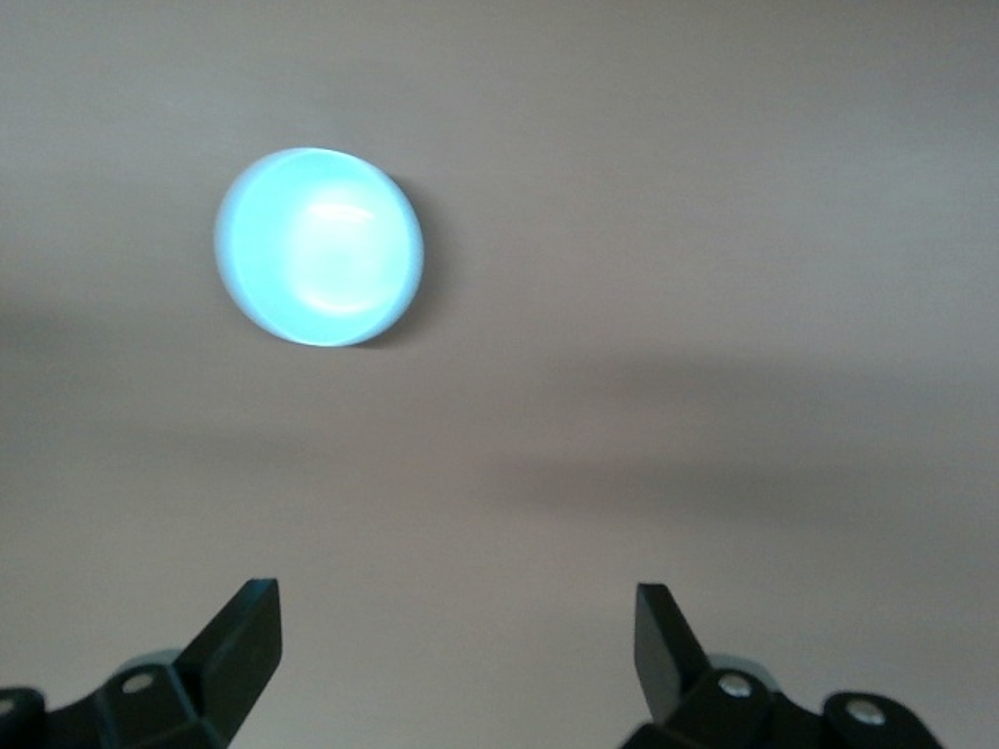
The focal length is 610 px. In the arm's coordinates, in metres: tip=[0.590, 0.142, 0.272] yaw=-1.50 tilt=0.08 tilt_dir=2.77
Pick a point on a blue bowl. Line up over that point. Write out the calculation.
Blue bowl: pixel (317, 233)
Where the gripper would land: (497, 389)
Error right in the picture ~ -0.119 m
Error up in the picture ~ 0.111 m
Picture right, in the arm's axes = (cos(yaw), sin(yaw)) = (cos(-1.50), sin(-1.50)) = (0.071, -0.997)
Picture up, in the arm's axes = (-sin(yaw), cos(yaw)) = (0.997, 0.071)
Move = error right * picture right + error up * picture up = -0.119 * (0.071, -0.997) + 0.111 * (0.997, 0.071) = (0.102, 0.127) m
Goal = tip + move = (0.590, 0.142) + (0.102, 0.127) = (0.692, 0.269) m
Length of the move = sqrt(0.102**2 + 0.127**2) = 0.163 m
Already lined up (within 0.02 m)? 0.163 >= 0.02, so no
